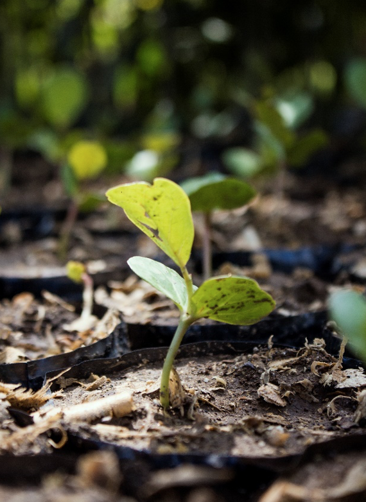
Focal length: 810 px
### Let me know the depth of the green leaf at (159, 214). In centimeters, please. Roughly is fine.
28 cm

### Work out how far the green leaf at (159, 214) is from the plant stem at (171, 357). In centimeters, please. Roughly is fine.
5 cm

